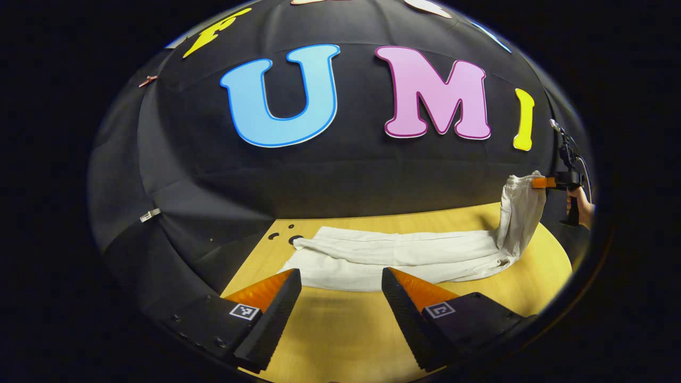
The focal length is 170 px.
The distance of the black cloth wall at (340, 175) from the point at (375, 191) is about 11cm.
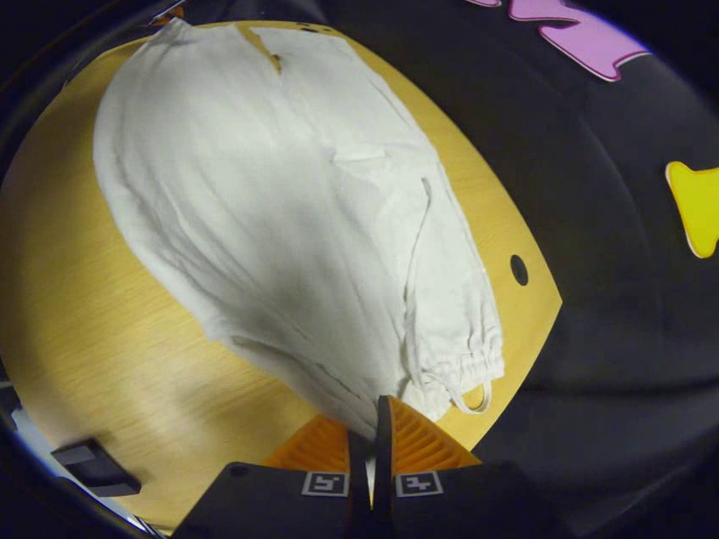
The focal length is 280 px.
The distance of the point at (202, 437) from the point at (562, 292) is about 59cm.
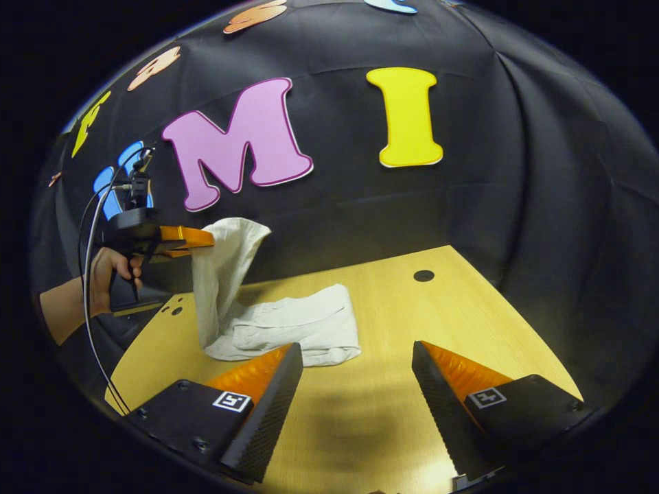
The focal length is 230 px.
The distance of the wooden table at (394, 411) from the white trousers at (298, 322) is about 27cm.
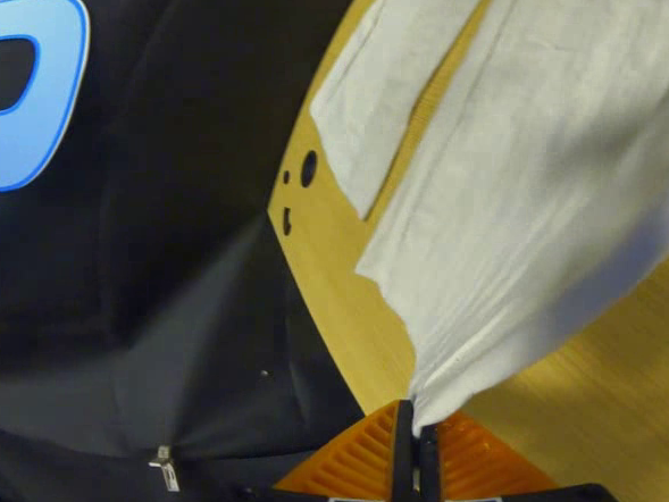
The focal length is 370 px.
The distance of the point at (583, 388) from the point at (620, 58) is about 19cm.
